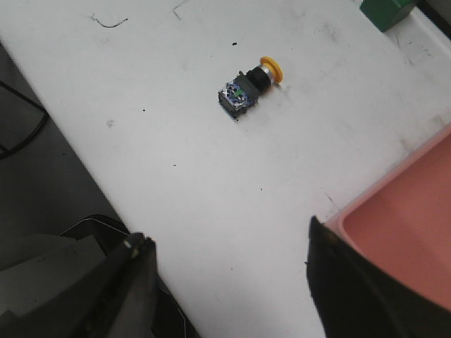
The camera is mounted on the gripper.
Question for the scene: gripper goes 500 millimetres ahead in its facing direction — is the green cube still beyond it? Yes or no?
no
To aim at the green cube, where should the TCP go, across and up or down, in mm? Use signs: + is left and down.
-199, -90
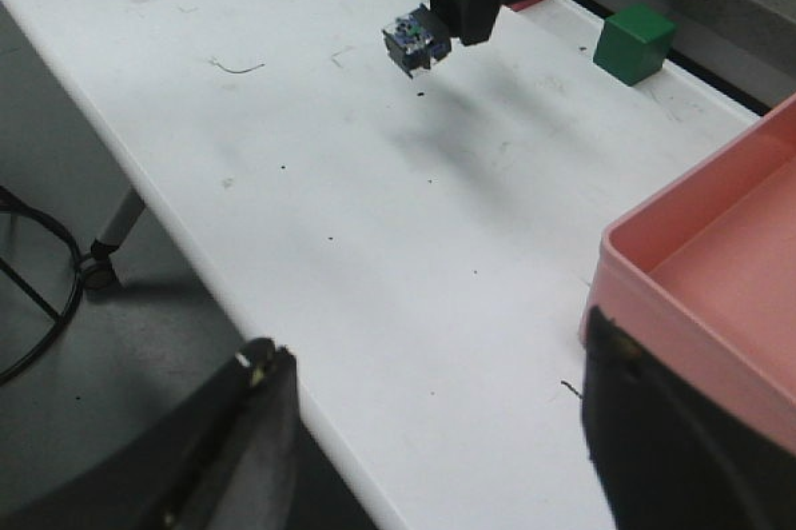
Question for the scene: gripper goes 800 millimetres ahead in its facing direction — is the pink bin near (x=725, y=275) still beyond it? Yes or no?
no
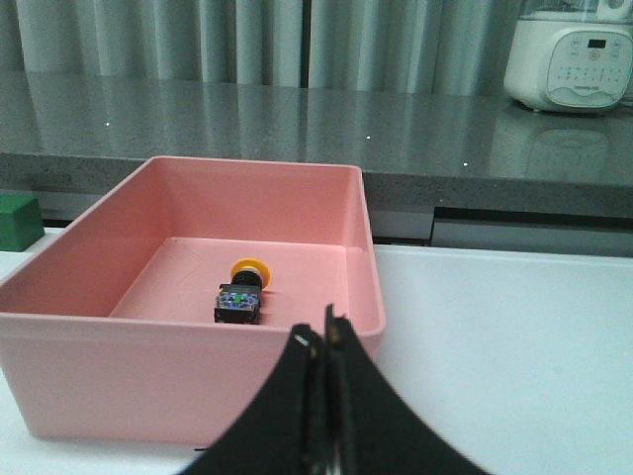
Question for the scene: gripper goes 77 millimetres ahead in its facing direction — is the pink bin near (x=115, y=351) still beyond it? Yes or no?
yes
